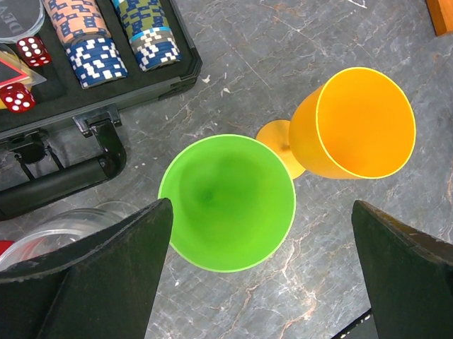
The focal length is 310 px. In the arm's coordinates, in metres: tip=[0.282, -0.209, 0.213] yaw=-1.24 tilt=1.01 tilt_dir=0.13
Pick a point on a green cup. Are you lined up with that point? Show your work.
Green cup: at (226, 185)
Where the gripper would land if lowered straight down: (215, 205)
Error right in the image ~ 0.008 m
Error up in the image ~ 0.018 m
Image right, in the arm's axes = (cos(yaw), sin(yaw)) = (cos(-1.24), sin(-1.24)) = (0.325, -0.946)
Image up, in the arm's axes = (-sin(yaw), cos(yaw)) = (0.946, 0.325)
Move = error right * image right + error up * image up = 0.008 * (0.325, -0.946) + 0.018 * (0.946, 0.325) = (0.020, -0.002) m
Goal = tip + move = (0.282, -0.209) + (0.020, -0.002) = (0.302, -0.211) m
Length of the move = sqrt(0.020**2 + (-0.002)**2) = 0.02010 m
Lined up (within 0.02 m)? 0.02010 >= 0.02, so no
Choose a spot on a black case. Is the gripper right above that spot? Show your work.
Black case: at (3, 130)
Where the gripper would land if lowered straight down: (215, 205)
Error right in the image ~ -0.172 m
Error up in the image ~ 0.060 m
Image right, in the arm's axes = (cos(yaw), sin(yaw)) = (cos(-1.24), sin(-1.24)) = (0.325, -0.946)
Image up, in the arm's axes = (-sin(yaw), cos(yaw)) = (0.946, 0.325)
Move = error right * image right + error up * image up = -0.172 * (0.325, -0.946) + 0.060 * (0.946, 0.325) = (0.001, 0.182) m
Goal = tip + move = (0.282, -0.209) + (0.001, 0.182) = (0.283, -0.027) m
Length of the move = sqrt(0.001**2 + 0.182**2) = 0.182 m
Lined up (within 0.02 m)? 0.182 >= 0.02, so no
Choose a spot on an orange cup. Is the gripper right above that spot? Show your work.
Orange cup: at (347, 138)
Where the gripper would land if lowered straight down: (215, 205)
Error right in the image ~ 0.116 m
Error up in the image ~ 0.063 m
Image right, in the arm's axes = (cos(yaw), sin(yaw)) = (cos(-1.24), sin(-1.24)) = (0.325, -0.946)
Image up, in the arm's axes = (-sin(yaw), cos(yaw)) = (0.946, 0.325)
Move = error right * image right + error up * image up = 0.116 * (0.325, -0.946) + 0.063 * (0.946, 0.325) = (0.097, -0.089) m
Goal = tip + move = (0.282, -0.209) + (0.097, -0.089) = (0.379, -0.298) m
Length of the move = sqrt(0.097**2 + (-0.089)**2) = 0.132 m
Lined up (within 0.02 m)? 0.132 >= 0.02, so no
